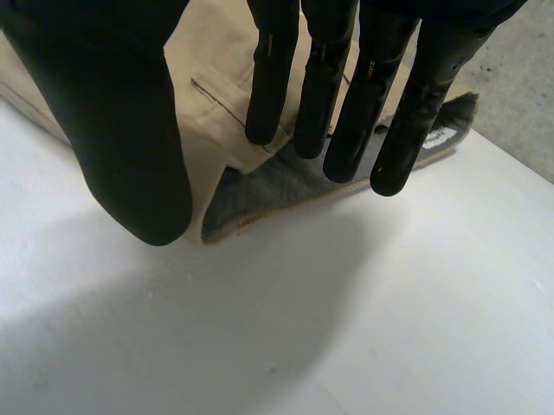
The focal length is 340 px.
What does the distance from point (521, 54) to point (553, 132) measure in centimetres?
11.9

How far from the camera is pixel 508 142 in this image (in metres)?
0.508

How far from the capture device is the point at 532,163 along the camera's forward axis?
1.628 ft

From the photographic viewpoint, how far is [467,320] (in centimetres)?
16.1

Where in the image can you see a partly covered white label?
(437, 139)

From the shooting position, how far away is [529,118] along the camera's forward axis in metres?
0.485

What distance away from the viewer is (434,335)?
0.477 ft

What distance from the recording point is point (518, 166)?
18.50 inches

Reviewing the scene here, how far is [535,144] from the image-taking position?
0.489 meters

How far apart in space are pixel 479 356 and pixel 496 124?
0.478 metres

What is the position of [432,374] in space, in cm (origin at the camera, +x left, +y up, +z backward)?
(-6.1, -6.6, -13.1)

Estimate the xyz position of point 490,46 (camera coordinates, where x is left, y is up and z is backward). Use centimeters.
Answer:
(-31.5, 23.1, -49.2)

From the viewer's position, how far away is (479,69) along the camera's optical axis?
50.6cm
